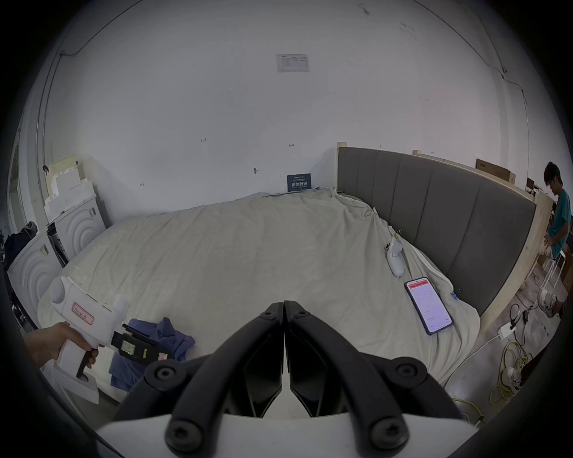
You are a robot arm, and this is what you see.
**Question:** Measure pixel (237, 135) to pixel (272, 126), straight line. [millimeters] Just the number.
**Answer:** 246

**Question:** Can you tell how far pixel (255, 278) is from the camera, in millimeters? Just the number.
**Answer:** 461

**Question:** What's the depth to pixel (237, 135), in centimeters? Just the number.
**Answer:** 101.4

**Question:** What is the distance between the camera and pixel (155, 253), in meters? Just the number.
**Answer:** 0.587

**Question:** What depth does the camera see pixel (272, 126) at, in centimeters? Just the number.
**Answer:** 101.6

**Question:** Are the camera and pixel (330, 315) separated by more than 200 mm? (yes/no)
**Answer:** Yes

